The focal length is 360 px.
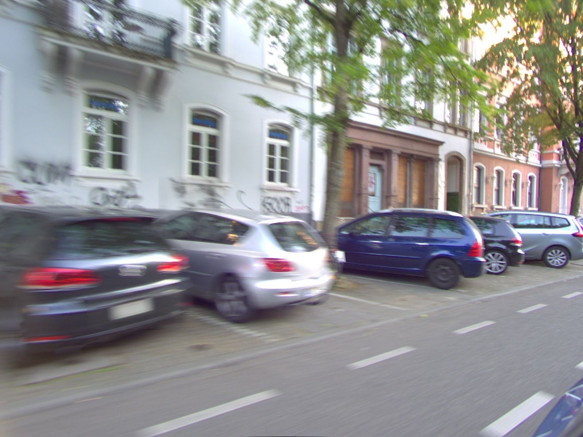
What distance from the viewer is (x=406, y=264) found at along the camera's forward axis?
25.3ft

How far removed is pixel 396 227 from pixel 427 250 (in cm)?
78

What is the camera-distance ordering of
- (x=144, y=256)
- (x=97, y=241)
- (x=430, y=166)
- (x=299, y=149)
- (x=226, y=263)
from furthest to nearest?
(x=430, y=166)
(x=299, y=149)
(x=226, y=263)
(x=144, y=256)
(x=97, y=241)

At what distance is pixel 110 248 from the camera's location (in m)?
3.46

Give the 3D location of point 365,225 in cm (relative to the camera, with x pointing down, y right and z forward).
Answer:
(16, 171, 837)

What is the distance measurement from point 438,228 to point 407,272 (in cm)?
108

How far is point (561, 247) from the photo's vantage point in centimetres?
1104

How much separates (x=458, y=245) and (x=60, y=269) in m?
6.86

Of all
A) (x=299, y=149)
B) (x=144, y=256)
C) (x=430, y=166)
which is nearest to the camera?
(x=144, y=256)

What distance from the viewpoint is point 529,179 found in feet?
76.0

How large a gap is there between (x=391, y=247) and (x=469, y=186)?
13841mm

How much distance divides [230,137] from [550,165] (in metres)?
23.5

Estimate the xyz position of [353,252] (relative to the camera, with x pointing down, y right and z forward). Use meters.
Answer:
(0.73, 1.39, 8.17)

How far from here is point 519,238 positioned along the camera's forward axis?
924 centimetres

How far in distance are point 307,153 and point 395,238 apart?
5876 millimetres

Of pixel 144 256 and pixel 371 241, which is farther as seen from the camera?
pixel 371 241

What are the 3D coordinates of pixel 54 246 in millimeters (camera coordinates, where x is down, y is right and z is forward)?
(243, -2145, 3255)

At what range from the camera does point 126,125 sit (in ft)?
31.0

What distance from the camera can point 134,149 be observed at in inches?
370

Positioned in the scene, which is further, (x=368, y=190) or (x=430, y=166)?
(x=430, y=166)

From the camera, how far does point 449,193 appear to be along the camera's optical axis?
64.7ft

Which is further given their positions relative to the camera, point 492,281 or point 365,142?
point 365,142

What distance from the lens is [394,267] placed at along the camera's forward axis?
25.8 ft
